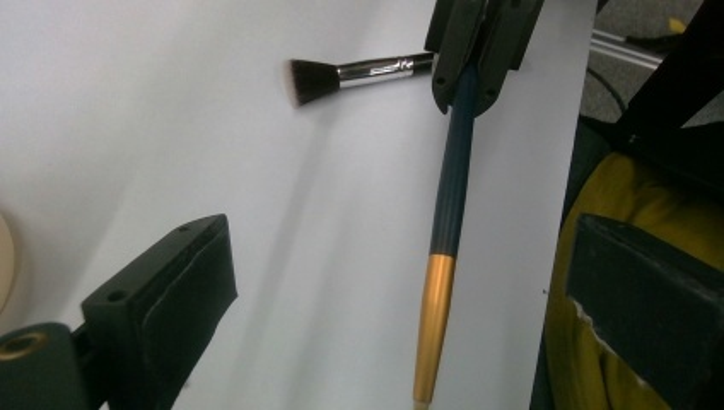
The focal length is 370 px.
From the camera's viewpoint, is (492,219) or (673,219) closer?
(492,219)

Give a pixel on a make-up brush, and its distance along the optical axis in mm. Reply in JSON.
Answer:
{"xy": [359, 72], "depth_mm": 220}

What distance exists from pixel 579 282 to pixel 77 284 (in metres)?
0.208

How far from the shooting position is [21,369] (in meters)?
0.051

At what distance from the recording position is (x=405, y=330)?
0.599 ft

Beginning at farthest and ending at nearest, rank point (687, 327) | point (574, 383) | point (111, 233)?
point (574, 383)
point (111, 233)
point (687, 327)

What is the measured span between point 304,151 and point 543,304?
0.500 feet

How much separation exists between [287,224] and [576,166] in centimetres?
24.6

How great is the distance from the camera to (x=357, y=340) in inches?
7.05

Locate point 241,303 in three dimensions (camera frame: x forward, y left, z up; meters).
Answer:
(0.180, 0.059, -0.048)

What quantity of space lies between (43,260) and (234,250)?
3.54 inches

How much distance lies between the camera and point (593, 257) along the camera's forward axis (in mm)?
84

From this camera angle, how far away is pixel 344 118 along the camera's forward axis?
0.218 m

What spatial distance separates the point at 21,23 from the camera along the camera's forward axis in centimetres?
21.8

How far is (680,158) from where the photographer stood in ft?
0.898

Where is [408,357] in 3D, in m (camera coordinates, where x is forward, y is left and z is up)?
(0.178, -0.022, -0.074)

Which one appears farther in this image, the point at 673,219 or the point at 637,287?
the point at 673,219

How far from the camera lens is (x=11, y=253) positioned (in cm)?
16.8
